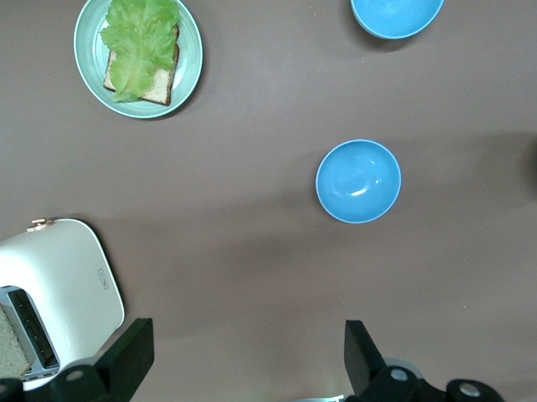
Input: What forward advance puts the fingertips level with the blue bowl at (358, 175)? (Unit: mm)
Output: about 392 mm
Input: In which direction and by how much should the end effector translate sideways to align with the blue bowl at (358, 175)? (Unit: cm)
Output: 15.7 cm right
